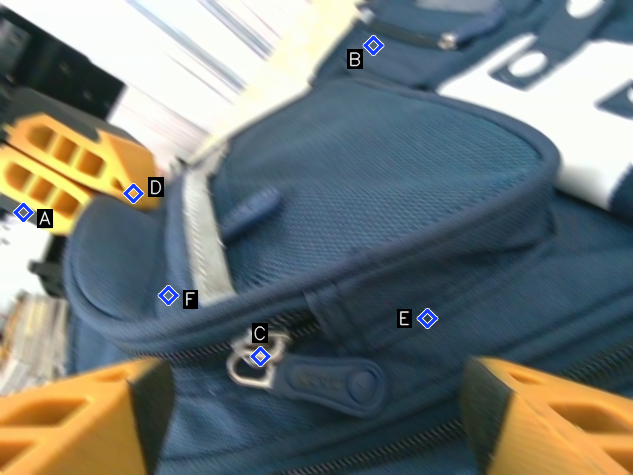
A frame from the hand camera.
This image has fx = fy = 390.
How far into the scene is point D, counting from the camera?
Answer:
0.168 m
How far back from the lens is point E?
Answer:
0.114 m
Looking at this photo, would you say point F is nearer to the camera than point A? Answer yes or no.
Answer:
Yes
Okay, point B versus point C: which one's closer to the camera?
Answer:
Point C
